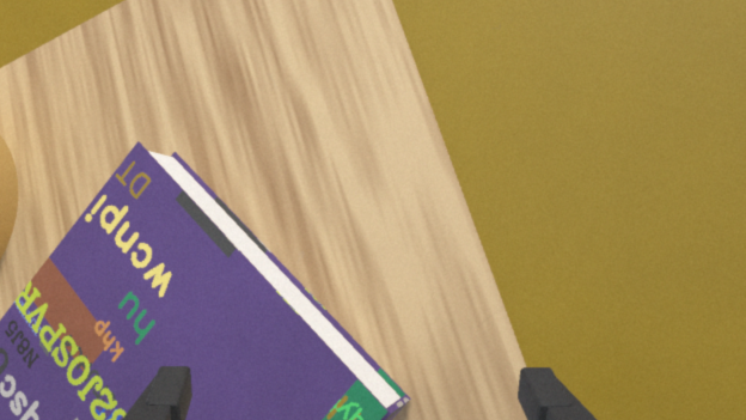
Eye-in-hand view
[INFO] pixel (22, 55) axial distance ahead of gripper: 6.4 inches
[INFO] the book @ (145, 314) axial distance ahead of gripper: 2.3 inches
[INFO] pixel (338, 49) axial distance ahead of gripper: 3.9 inches
